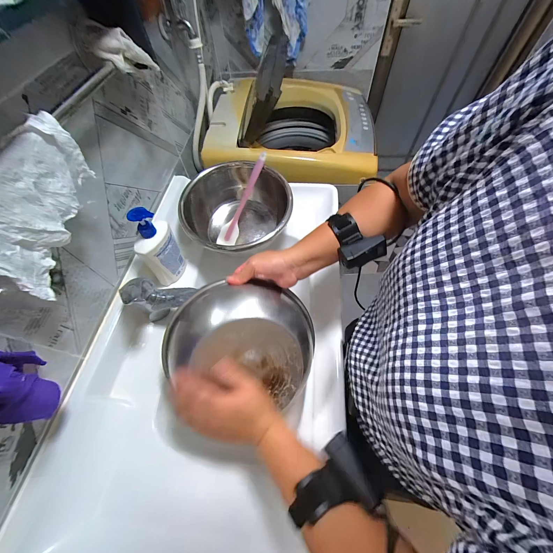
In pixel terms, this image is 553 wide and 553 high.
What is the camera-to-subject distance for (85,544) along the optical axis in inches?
13.39

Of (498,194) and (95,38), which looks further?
(95,38)

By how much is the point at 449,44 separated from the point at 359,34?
0.54m

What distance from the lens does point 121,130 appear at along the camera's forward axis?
49.9 cm

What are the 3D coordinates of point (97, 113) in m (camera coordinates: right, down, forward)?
(-0.330, -0.300, 0.444)

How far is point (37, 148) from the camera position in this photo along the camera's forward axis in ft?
0.95

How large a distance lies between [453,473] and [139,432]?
495 millimetres

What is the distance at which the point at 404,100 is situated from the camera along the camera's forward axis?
3.792 feet

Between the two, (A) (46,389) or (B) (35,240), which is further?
(A) (46,389)

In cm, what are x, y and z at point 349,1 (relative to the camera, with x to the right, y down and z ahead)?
(24.4, -91.7, 80.4)

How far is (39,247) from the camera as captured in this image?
30.6cm

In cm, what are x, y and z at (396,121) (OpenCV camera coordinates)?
(60.6, -78.3, 121.8)

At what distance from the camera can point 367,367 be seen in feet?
0.98

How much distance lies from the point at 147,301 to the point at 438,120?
1551mm

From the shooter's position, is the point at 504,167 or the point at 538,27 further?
the point at 538,27

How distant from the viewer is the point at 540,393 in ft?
0.41

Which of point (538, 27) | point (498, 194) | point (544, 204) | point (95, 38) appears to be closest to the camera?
point (544, 204)

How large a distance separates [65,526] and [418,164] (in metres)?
0.69

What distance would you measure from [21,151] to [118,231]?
0.24m

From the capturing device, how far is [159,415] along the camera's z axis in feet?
1.53

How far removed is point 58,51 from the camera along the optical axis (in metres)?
0.37

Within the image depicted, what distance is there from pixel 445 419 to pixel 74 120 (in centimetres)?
62.4

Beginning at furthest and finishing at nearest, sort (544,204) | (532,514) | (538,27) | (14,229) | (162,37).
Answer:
(538,27)
(162,37)
(14,229)
(544,204)
(532,514)
